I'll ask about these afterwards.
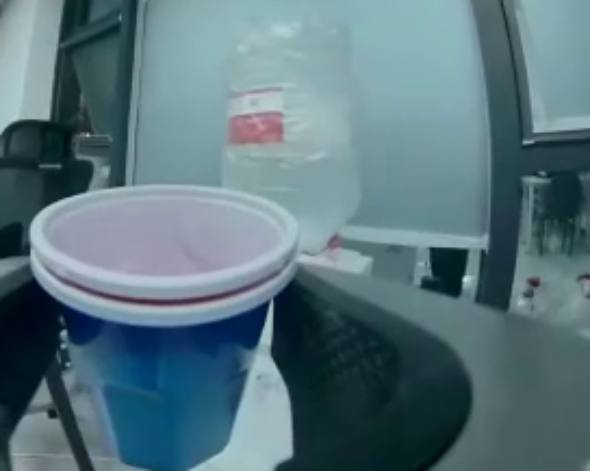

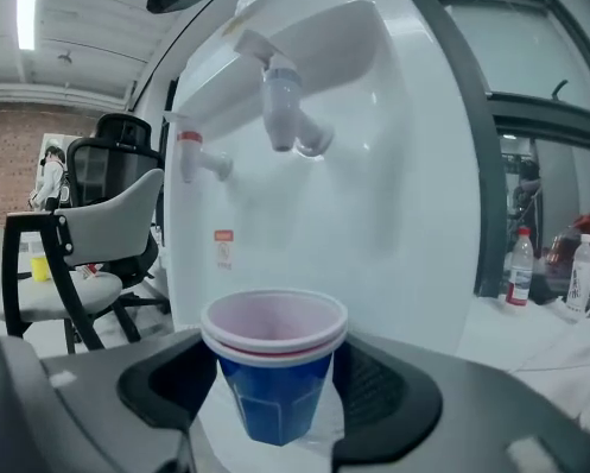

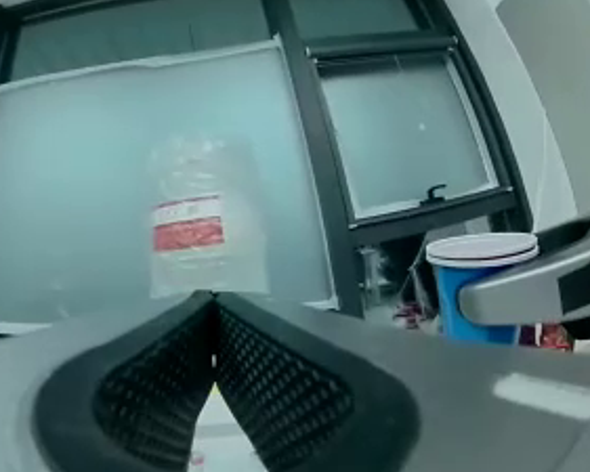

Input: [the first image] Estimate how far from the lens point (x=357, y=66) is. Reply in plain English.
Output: 107.5 cm from the camera.
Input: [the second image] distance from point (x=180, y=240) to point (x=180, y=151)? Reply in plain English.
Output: Just about 11.3 cm.
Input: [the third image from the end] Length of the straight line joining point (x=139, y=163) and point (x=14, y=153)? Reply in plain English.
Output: Close to 80.0 cm.
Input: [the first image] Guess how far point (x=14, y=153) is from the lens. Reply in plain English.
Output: The camera is 80.4 cm from point (x=14, y=153).
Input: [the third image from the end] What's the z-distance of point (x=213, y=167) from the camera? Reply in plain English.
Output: About 139.5 cm from the camera.
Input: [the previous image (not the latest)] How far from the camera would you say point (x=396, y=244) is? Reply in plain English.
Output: About 10.1 cm from the camera.
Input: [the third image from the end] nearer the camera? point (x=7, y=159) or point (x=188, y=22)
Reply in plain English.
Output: Point (x=7, y=159).
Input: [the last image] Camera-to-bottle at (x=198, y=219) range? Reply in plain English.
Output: The depth is 60.2 cm.
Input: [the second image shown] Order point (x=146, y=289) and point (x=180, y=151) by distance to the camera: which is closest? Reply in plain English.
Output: Closer: point (x=180, y=151)
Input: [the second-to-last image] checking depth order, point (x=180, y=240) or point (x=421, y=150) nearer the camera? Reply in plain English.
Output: Should be point (x=421, y=150).
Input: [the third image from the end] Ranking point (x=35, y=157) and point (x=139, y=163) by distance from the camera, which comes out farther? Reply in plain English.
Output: My answer is point (x=139, y=163).
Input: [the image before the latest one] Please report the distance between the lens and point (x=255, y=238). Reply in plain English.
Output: Point (x=255, y=238) sits about 16.3 cm away.
